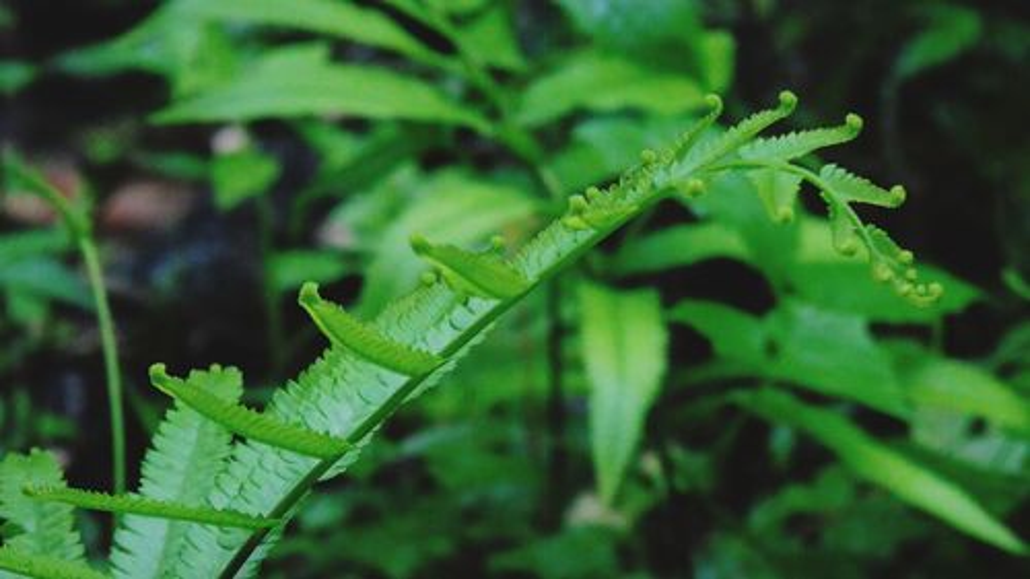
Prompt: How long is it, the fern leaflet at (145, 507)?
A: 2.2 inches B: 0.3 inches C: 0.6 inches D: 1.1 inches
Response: A

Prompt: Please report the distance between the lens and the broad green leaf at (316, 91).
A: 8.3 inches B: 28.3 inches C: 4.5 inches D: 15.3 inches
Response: B

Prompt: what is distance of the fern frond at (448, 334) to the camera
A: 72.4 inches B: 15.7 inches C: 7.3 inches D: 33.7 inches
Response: B

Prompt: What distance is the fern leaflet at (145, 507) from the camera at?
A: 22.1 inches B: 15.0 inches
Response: B

